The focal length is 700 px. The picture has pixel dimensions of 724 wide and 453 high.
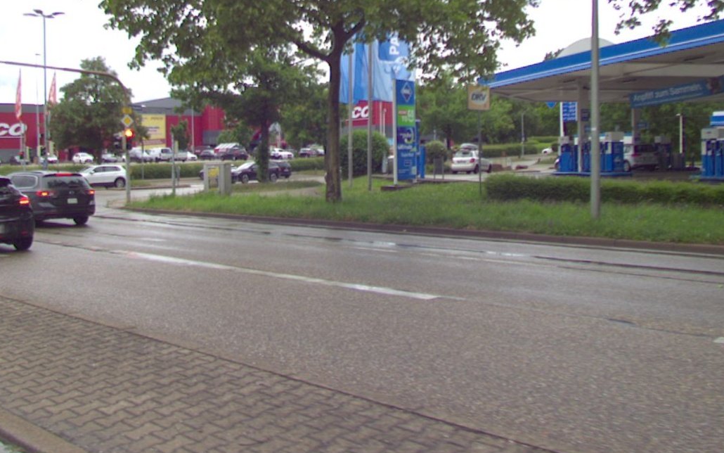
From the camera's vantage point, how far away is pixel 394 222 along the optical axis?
1721 cm

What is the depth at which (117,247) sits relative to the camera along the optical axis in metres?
13.5

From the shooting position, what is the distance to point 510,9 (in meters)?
17.1

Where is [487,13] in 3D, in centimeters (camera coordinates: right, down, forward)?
(302, -502, 1693)

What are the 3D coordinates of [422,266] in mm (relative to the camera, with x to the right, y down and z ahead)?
(903, 588, 10988)

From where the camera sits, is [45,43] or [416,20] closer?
[416,20]

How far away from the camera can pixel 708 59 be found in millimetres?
27693

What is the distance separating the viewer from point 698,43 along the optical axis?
23.2 m

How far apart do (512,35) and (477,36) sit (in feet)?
6.77

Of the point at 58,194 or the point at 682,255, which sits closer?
the point at 682,255

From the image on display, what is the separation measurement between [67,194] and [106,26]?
4.43 meters

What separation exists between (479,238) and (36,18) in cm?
3366

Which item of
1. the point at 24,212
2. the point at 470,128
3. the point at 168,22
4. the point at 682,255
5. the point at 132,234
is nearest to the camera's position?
the point at 24,212

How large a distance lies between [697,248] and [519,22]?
753 centimetres

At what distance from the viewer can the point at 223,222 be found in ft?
70.2

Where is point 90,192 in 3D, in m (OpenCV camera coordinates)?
(-7.15, -0.85, 17.91)

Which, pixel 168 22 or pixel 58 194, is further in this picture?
pixel 168 22

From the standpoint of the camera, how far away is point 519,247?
13.5 metres

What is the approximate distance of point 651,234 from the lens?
13.7 meters

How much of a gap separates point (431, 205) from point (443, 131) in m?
39.7

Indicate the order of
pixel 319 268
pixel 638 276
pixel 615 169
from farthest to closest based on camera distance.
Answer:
pixel 615 169 > pixel 319 268 > pixel 638 276

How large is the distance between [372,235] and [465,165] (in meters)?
29.8

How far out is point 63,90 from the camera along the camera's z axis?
169 feet
